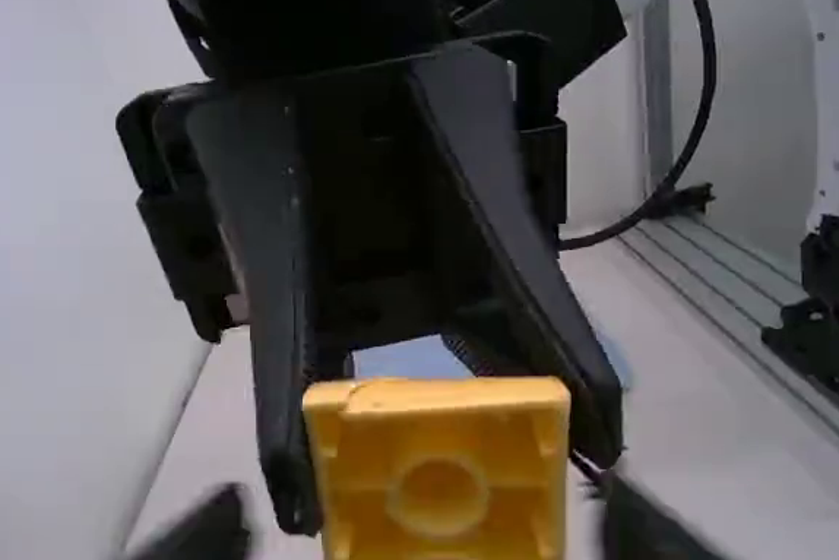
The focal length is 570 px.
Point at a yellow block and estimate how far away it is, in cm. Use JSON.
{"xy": [442, 480], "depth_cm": 7.2}
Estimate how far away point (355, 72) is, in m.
0.12
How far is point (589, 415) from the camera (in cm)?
7.8
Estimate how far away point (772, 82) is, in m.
0.90
